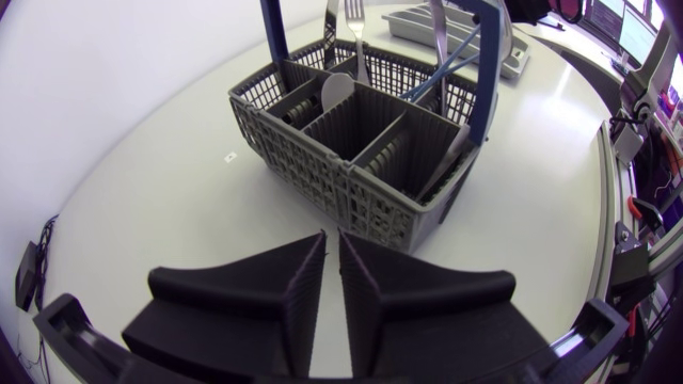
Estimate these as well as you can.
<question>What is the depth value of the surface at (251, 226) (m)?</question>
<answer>Around 0.262 metres.</answer>
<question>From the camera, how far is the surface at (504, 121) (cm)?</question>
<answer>It's about 30.9 centimetres away.</answer>
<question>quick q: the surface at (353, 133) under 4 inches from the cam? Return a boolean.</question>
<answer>False</answer>
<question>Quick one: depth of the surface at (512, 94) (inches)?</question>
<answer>It's 13.7 inches away.</answer>
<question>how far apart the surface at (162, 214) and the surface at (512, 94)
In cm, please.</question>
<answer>roughly 63.2 centimetres</answer>
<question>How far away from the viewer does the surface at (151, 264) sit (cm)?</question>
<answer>About 24.1 centimetres.</answer>
